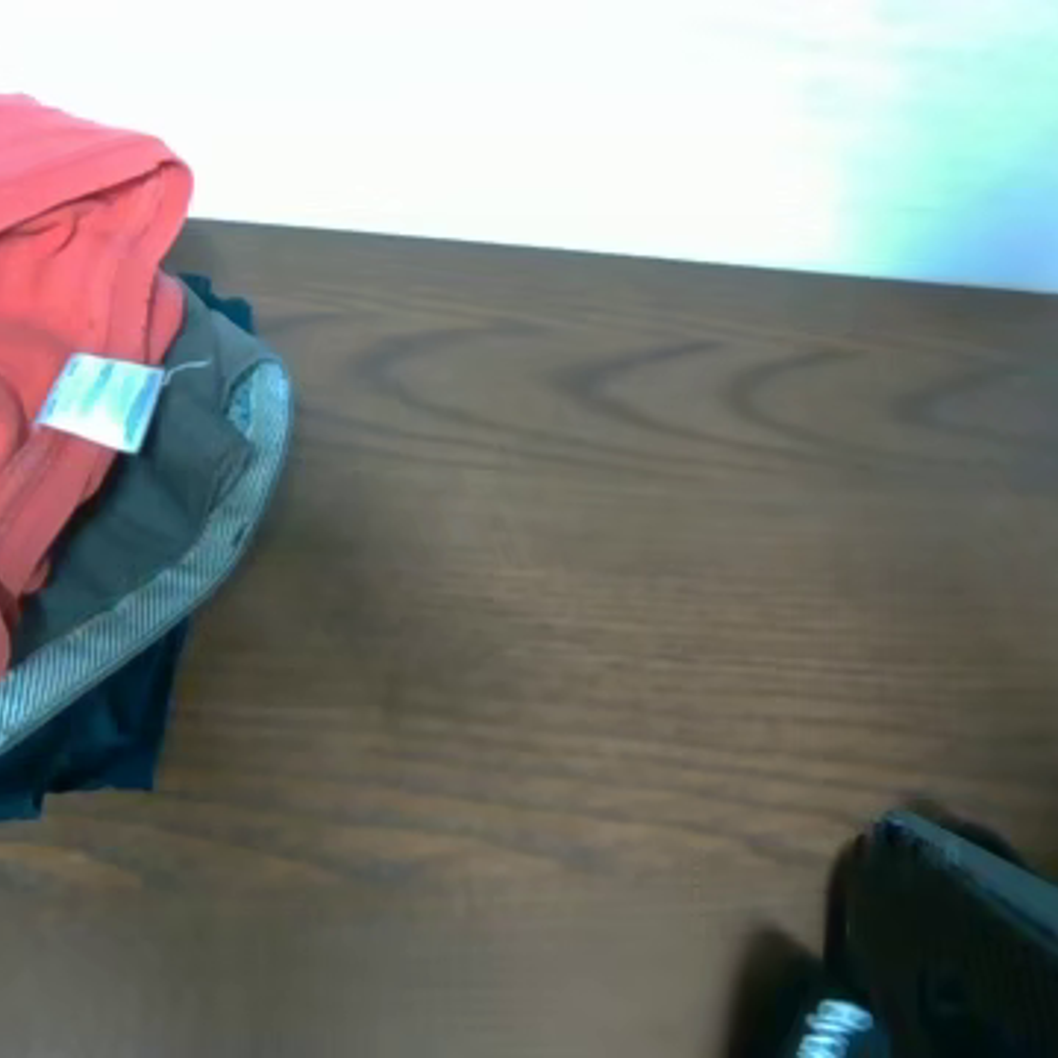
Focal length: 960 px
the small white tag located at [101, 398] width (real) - 32 millimeters
